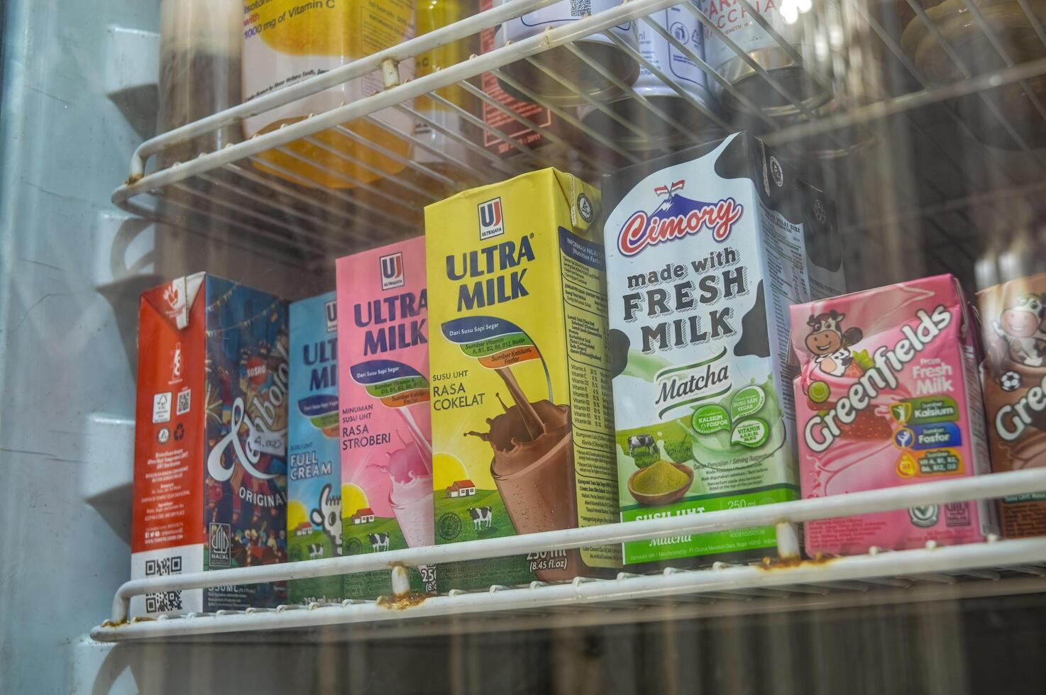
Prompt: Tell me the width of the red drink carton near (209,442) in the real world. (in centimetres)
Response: 5.7 centimetres

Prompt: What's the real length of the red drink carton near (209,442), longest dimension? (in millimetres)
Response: 128 millimetres

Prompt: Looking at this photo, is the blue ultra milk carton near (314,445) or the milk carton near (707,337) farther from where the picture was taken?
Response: The blue ultra milk carton

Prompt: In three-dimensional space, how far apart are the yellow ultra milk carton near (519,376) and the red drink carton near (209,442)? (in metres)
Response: 0.136 metres

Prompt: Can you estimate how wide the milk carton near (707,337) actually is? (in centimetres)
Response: 5.7 centimetres

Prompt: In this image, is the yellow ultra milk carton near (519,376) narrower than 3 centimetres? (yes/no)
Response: No

